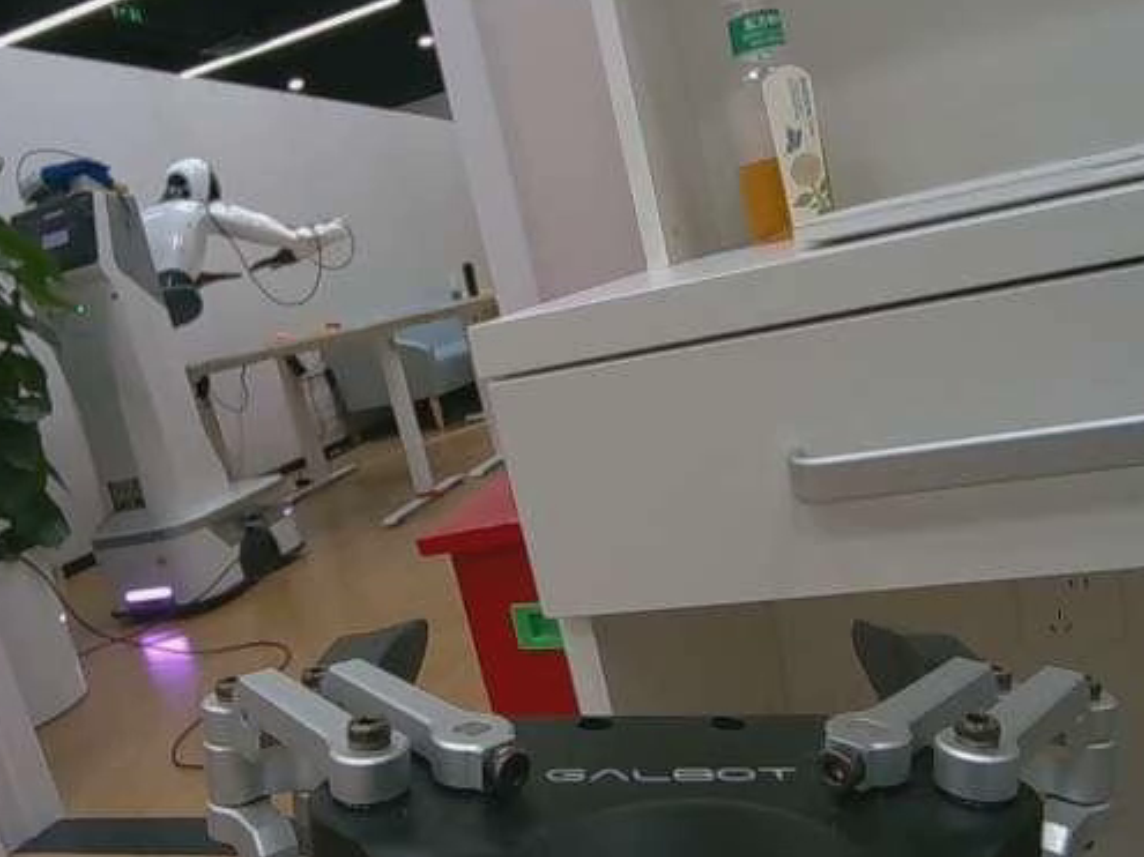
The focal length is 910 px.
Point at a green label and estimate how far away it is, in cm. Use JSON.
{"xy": [754, 28], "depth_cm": 67.4}
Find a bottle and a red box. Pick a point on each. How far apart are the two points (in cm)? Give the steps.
Bottle: at (773, 105), depth ≈ 67.0 cm
Red box: at (516, 645), depth ≈ 71.0 cm
Gap in the image plane ≈ 45.1 cm
Depth gap = 71.0 − 67.0 = 4.0 cm
Straight-line distance = √(gap in the image plane² + depth gap²) = √(45.1² + 4.0²) = 45.3 cm
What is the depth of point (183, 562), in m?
2.59
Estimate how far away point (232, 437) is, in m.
4.14
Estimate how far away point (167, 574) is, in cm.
259.4
